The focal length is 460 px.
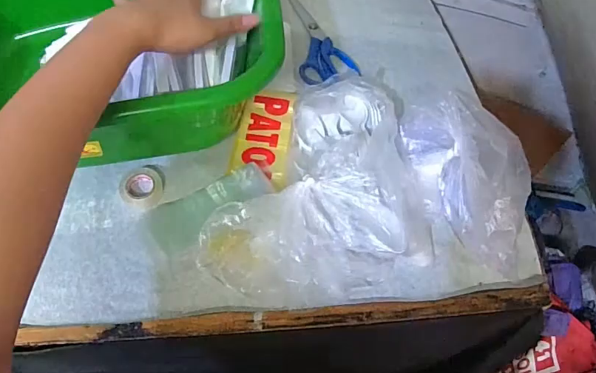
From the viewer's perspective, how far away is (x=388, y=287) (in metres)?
0.41

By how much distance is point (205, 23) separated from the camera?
348 mm

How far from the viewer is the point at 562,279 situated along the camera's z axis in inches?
42.29

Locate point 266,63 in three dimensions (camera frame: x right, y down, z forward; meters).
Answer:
(-0.024, -0.101, 0.362)

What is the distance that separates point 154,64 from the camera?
0.40 meters

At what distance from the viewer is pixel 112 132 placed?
406 mm

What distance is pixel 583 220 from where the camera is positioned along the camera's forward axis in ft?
4.62

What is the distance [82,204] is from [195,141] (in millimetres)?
127

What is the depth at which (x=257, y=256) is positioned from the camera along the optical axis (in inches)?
15.29

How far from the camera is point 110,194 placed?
0.42 metres

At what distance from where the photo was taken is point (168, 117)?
16.21 inches

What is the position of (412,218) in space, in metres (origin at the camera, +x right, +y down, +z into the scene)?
(0.105, 0.027, 0.413)

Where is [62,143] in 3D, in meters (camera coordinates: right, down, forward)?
(-0.122, -0.028, 0.217)
